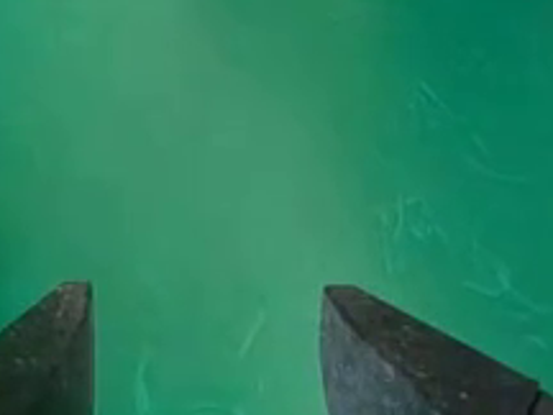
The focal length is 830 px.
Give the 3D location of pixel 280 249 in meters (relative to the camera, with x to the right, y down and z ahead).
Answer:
(0.000, 0.021, 0.426)

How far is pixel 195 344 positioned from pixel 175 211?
0.229 ft

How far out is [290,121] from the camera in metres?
0.451

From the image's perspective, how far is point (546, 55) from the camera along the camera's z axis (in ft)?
1.561

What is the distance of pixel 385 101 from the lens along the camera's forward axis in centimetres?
45.9

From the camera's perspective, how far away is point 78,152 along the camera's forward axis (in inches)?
17.18

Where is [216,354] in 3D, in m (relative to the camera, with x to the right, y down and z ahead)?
(-0.031, 0.071, 0.405)

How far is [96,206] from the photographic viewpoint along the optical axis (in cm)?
42.7

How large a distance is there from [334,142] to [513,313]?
121mm

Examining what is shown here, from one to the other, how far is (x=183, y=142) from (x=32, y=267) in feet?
0.341

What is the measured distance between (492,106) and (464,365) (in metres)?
0.394

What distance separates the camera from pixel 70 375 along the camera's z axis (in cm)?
8.1

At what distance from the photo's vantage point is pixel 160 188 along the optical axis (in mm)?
433

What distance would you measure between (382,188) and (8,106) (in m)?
0.206

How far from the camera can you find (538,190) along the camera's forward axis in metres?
0.447

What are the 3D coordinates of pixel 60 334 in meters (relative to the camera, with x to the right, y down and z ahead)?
(-0.023, 0.013, 0.085)

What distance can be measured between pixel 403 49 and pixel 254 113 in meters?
0.091

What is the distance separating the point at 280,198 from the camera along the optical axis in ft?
1.430
